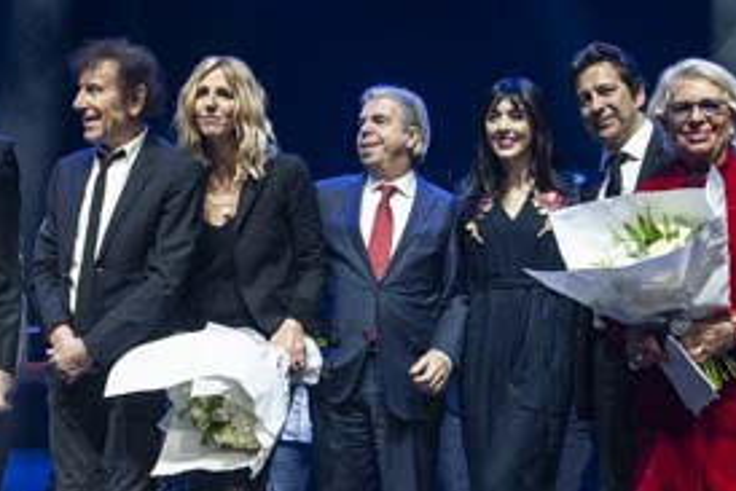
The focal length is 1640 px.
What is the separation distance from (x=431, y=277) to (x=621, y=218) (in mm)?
942

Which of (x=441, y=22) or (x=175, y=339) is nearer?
(x=175, y=339)

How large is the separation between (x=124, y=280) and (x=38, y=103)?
4.42 metres

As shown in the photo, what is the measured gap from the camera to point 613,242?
12.2 feet

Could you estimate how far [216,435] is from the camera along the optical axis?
4.11 metres

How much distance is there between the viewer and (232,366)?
407cm

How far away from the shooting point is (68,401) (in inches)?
169

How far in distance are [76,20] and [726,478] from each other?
5.75m

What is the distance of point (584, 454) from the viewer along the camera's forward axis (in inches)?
250

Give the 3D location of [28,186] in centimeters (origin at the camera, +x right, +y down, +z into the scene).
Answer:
(-175, -31, 840)

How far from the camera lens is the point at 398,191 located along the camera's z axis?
4667mm

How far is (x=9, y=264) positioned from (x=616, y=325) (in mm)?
1581

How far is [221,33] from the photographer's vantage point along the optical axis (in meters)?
8.90

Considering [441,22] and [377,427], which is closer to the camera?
[377,427]

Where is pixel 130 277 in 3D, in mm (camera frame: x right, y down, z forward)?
(-629, 85, 4307)

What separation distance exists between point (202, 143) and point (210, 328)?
58 centimetres

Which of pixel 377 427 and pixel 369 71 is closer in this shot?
pixel 377 427

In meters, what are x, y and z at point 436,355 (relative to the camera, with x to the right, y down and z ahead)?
(0.18, 0.30, 4.40)

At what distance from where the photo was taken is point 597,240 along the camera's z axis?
12.2 feet

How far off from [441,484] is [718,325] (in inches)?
121

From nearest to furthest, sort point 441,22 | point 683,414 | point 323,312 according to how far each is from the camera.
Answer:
point 683,414 → point 323,312 → point 441,22

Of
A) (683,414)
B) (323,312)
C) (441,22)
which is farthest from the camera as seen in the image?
(441,22)

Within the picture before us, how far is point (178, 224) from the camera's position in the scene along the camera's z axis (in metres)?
4.29
